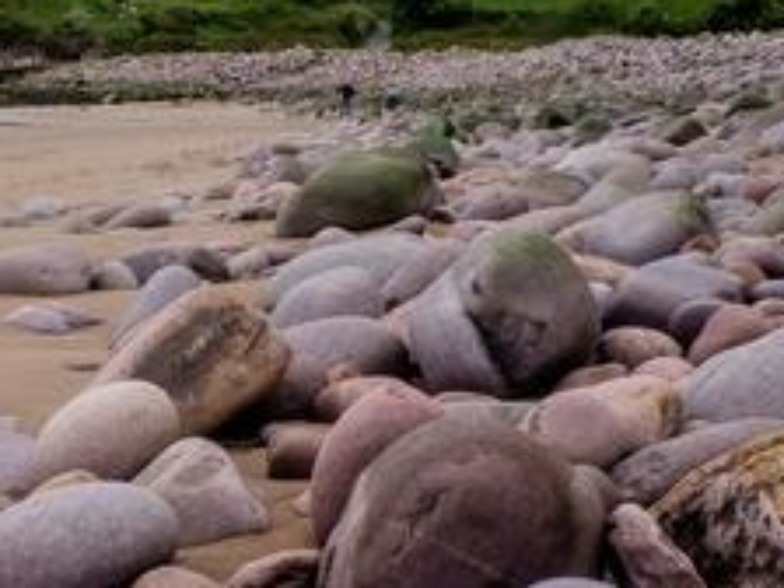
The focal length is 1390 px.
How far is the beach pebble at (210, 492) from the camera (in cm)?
333.2
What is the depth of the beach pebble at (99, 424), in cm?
363.3
